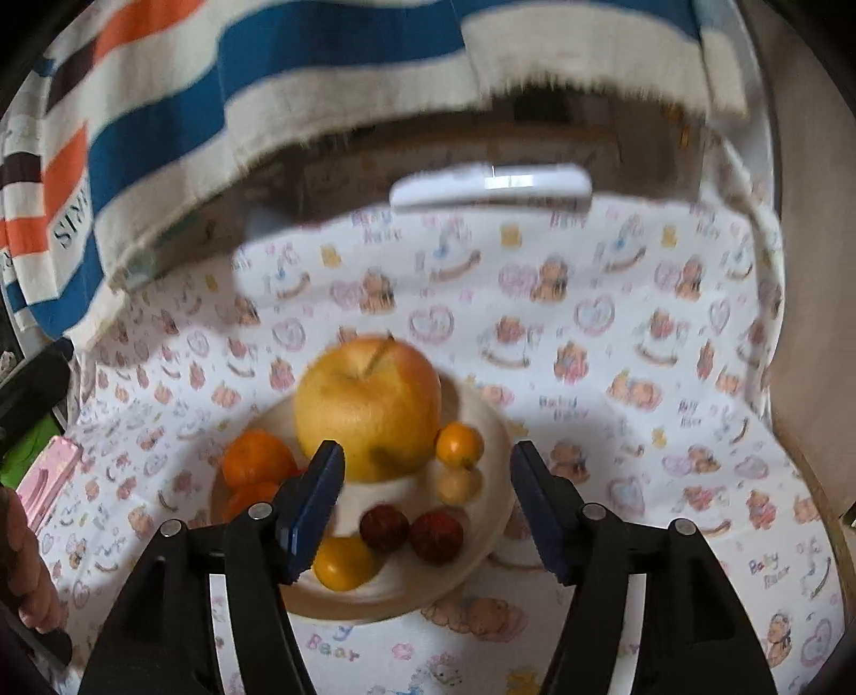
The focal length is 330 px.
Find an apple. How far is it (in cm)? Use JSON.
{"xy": [369, 394], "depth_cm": 15.6}
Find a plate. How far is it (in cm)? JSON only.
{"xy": [405, 585], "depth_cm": 13.1}
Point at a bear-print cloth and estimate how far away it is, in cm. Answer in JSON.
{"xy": [619, 329], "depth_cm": 23.3}
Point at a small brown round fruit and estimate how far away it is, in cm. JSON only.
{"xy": [384, 529], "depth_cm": 14.6}
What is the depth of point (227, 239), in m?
0.33
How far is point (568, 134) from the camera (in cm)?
26.8
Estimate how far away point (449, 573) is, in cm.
12.7
